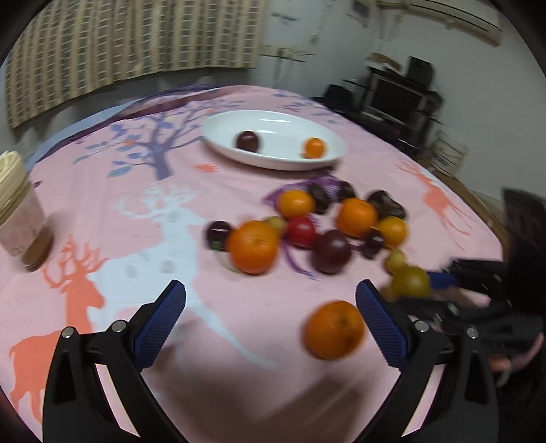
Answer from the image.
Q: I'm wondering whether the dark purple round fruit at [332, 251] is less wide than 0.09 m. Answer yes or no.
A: Yes.
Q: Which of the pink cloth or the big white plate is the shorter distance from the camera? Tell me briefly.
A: Closer: the pink cloth
